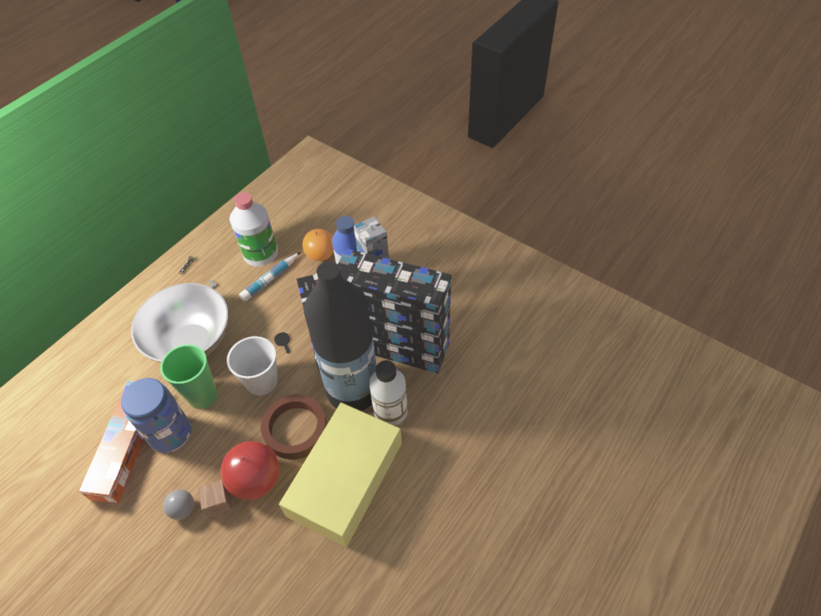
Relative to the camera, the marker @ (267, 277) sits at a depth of 47.9 inches.
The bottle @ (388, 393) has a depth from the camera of 38.4 inches.
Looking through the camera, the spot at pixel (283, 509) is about 37.1 inches away.
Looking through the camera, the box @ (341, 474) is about 37.5 inches away.
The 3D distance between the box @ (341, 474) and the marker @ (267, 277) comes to 16.8 inches.
